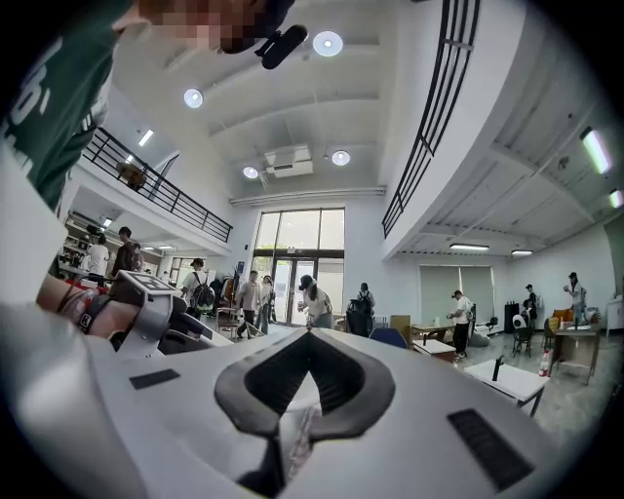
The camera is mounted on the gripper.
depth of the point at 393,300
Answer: 3.78 meters
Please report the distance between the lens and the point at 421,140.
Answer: 1.65 meters
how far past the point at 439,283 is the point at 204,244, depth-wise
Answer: 0.73 meters
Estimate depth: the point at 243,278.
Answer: 4.92 meters
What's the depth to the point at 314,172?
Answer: 5.11 meters
